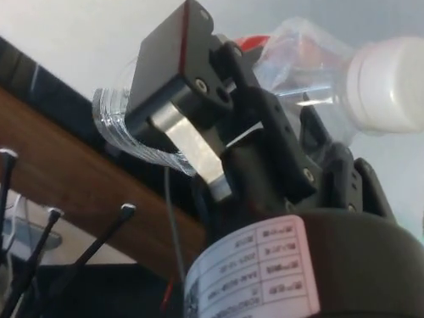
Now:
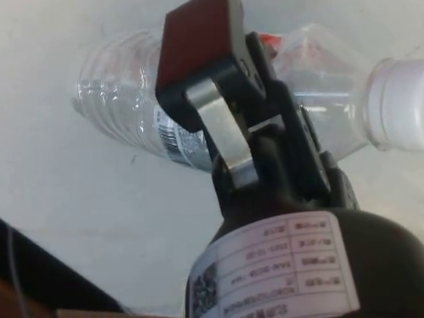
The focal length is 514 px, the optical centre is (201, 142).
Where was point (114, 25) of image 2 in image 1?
out of view
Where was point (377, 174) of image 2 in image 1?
out of view
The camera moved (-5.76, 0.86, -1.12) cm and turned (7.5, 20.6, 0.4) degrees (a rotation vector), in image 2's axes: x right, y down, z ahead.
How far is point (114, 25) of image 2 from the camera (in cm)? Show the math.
Same point in image 1: out of view, so can't triangulate
Estimated depth ≈ 43.6 cm
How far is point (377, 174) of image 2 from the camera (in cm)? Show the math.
Same point in image 1: out of view, so can't triangulate
Estimated depth ≈ 55.9 cm
